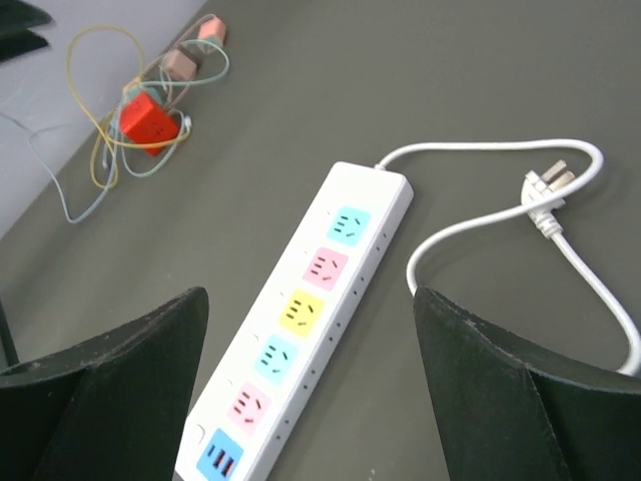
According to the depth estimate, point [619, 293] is 253 millimetres from the camera.
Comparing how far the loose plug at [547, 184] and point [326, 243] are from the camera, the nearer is the loose plug at [547, 184].
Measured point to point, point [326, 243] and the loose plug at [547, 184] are 176 millimetres apart.
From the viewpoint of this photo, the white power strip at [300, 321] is 317 millimetres away.
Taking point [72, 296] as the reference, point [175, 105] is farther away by 105 millimetres.
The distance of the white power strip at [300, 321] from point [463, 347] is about 226 millimetres.
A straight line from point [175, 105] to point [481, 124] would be 489 millimetres long.
